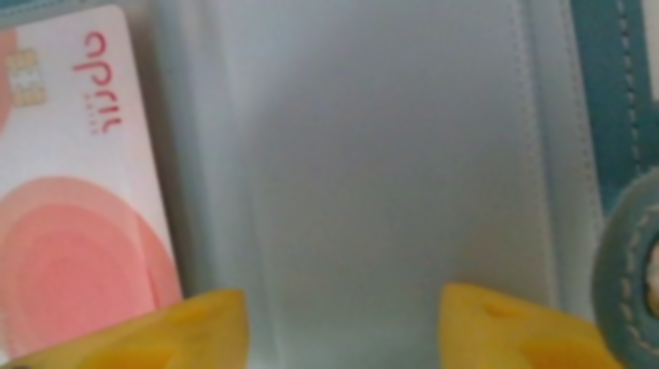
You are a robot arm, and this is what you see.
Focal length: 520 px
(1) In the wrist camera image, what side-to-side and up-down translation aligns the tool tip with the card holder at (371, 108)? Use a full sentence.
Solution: To point right at the card holder at (371, 108), I need to shift 0.5 centimeters right and 3.3 centimeters up.
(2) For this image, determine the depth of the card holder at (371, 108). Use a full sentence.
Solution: Along the camera's viewing axis, the card holder at (371, 108) is 9.5 centimeters out.
